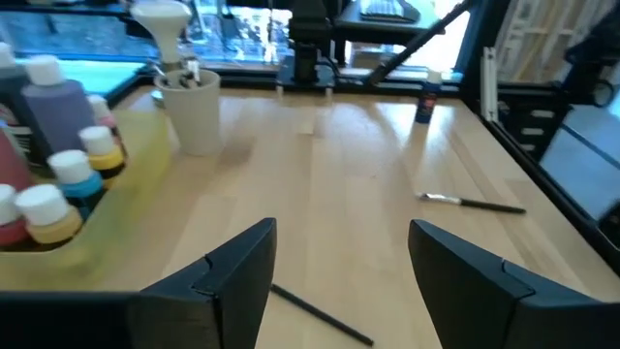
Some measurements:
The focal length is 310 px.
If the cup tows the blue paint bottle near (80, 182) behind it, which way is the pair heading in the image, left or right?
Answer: right
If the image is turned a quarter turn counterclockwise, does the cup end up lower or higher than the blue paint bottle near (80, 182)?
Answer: higher
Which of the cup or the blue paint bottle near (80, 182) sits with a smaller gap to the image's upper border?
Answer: the cup
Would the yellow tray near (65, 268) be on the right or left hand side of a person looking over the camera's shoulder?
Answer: left
